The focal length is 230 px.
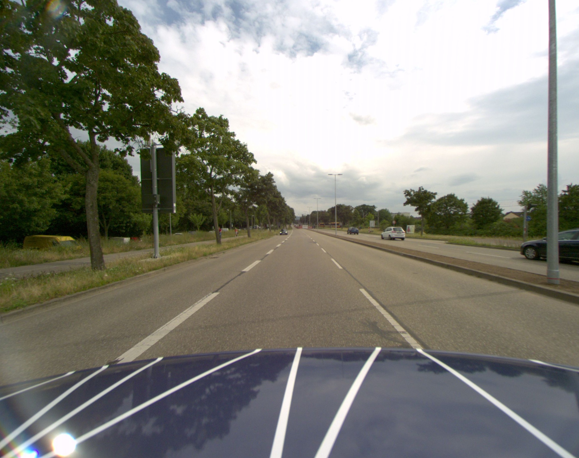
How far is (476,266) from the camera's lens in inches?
290

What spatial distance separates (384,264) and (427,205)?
109 feet

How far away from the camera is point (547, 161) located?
4883 millimetres

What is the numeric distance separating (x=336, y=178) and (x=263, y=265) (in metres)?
30.3

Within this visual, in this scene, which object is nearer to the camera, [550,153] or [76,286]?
[550,153]

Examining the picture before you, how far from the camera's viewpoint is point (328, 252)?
1337 cm

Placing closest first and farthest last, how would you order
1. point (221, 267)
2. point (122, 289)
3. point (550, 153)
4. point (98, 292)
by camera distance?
point (550, 153), point (98, 292), point (122, 289), point (221, 267)

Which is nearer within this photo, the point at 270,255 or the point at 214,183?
the point at 270,255

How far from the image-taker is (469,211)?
6271 centimetres

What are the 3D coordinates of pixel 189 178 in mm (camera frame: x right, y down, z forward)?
(-7926, -4040, 19015)

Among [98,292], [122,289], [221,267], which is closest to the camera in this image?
[98,292]

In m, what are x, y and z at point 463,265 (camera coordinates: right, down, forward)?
(5.91, 1.23, 7.56)

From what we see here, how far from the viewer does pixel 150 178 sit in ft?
38.1

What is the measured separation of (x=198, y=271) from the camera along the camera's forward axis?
9893 millimetres

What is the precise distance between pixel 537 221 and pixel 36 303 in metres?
70.0

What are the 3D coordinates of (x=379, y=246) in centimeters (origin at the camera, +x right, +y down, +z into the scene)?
(587, 114, 1478)

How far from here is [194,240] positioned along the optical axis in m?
27.1

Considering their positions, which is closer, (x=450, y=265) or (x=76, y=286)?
(x=76, y=286)

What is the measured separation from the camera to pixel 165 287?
7381mm

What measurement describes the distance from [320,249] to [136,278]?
33.7ft

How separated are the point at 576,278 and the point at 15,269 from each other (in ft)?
66.2

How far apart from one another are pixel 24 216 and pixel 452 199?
269ft

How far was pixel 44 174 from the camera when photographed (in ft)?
76.4
